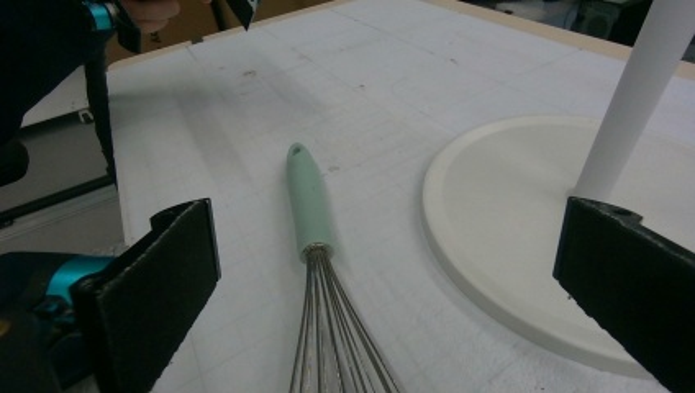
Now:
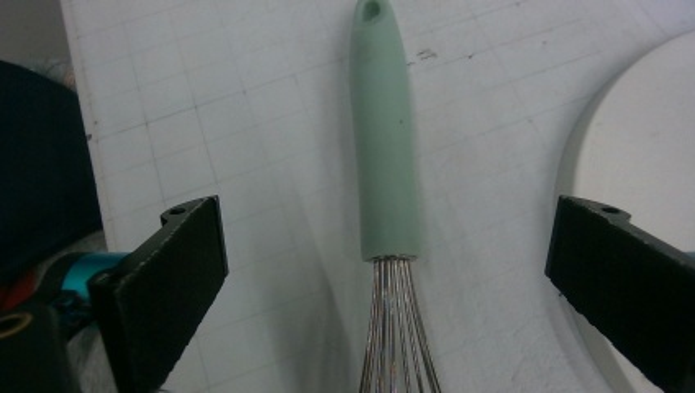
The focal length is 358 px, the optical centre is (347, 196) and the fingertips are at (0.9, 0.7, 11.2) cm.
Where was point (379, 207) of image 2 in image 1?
[305, 226]
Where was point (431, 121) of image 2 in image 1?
[340, 197]
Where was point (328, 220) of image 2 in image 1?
[281, 257]
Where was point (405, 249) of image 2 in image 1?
[321, 240]
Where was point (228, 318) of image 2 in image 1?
[216, 326]
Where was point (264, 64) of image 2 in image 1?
[238, 191]
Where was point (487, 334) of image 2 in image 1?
[395, 299]
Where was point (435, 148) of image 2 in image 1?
[344, 209]
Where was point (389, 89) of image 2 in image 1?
[306, 177]
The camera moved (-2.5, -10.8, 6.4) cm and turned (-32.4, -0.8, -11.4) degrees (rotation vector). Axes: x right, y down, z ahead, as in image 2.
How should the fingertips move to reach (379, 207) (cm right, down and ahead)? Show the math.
Match in image 1: (305, 226)
Lens distortion: small
With the camera's turn undone = (305, 226) rotated by (32.4, 0.8, 11.4) degrees = (322, 0)
Parallax in y = 0 - 207 = -207 px
Pixels from centre = 0 - 196 = -196 px
Depth = (focal length * move down - pixels from centre * move ahead) / parallax = (358 * (-10.8) - (-196) * 6.4) / (-207) = (-3866.4 - (-1254.4)) / (-207) = -2612 / (-207) = 12.6 cm
Right of the camera = (x - centre x) * depth / focal length = (379 - 347) * 12.6 / 358 = 1.1 cm
Down from the camera = (y - centre y) * depth / focal length = (207 - 196) * 12.6 / 358 = 0.4 cm
From the fingertips = (right, down, depth) - fingertips = (1.1, 0.4, 12.6) - (0.9, 0.7, 11.2) = (0.2, -0.3, 1.4) cm
Would the fingertips close on that exact spot? maybe
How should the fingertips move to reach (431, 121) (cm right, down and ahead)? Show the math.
Match in image 1: (340, 197)
Lens distortion: small
With the camera's turn undone = (340, 197) rotated by (32.4, 0.8, 11.4) degrees = (367, -29)
Parallax in y = -29 - 121 = -150 px
Pixels from centre = -29 - 196 = -225 px
Depth = (focal length * move down - pixels from centre * move ahead) / parallax = (358 * (-10.8) - (-225) * 6.4) / (-150) = (-3866.4 - (-1440)) / (-150) = -2426.4 / (-150) = 16.2 cm
Right of the camera = (x - centre x) * depth / focal length = (431 - 347) * 16.2 / 358 = 3.8 cm
Down from the camera = (y - centre y) * depth / focal length = (121 - 196) * 16.2 / 358 = -3.4 cm
From the fingertips = (right, down, depth) - fingertips = (3.8, -3.4, 16.2) - (0.9, 0.7, 11.2) = (2.9, -4.1, 5.0) cm
Would the fingertips close on that exact spot? no
